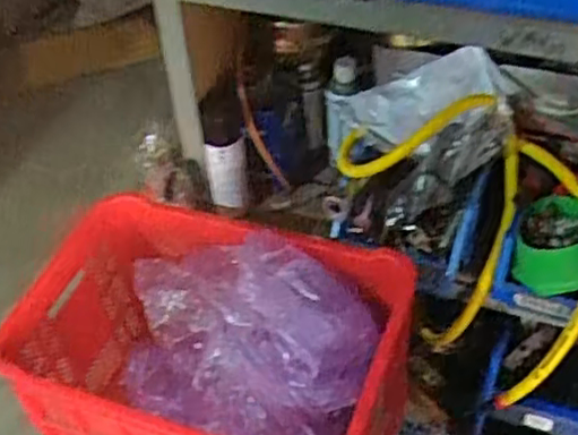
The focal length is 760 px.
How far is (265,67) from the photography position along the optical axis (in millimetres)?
1211

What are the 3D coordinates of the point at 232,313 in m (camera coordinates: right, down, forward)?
(-0.077, 0.130, 1.019)

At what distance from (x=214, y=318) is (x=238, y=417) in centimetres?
13.9

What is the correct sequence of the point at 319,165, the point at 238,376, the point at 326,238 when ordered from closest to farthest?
the point at 238,376, the point at 326,238, the point at 319,165

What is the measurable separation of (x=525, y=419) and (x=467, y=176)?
1.341 ft

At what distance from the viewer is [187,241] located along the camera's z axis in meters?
1.168

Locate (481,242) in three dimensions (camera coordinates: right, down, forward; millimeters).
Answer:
(287, 39, 1136)

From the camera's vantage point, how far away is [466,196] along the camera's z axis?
1.127 m

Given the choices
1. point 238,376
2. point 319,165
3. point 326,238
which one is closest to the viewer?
point 238,376

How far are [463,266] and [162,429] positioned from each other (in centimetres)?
49.9

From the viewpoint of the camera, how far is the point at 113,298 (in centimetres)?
116.2

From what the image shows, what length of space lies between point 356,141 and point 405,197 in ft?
0.386

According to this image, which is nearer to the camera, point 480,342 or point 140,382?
point 140,382

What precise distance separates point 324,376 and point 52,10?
1841 millimetres

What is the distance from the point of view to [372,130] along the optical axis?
3.678 ft

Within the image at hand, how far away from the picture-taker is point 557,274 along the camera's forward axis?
1.029 metres

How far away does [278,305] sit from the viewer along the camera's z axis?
1034mm

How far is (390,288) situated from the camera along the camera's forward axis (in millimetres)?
1096

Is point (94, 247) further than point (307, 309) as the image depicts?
Yes

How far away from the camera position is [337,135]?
123.9cm

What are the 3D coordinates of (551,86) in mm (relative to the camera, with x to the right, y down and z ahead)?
(359, -178, 1057)

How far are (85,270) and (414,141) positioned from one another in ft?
1.734
